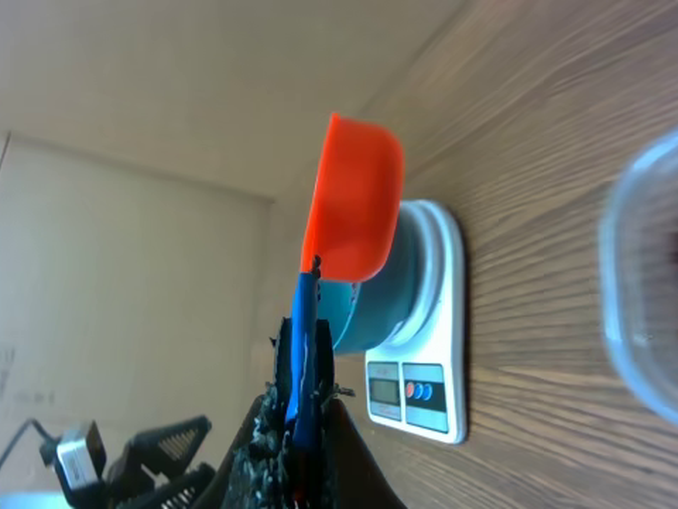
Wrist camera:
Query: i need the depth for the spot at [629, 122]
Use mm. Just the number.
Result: 290
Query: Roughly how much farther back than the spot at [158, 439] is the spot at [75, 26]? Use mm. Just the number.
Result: 127
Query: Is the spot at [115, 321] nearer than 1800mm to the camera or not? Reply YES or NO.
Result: YES
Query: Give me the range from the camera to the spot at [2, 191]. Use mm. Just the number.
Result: 988
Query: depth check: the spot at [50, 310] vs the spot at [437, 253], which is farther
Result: spot at [50, 310]
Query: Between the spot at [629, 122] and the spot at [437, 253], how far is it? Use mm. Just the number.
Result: 166
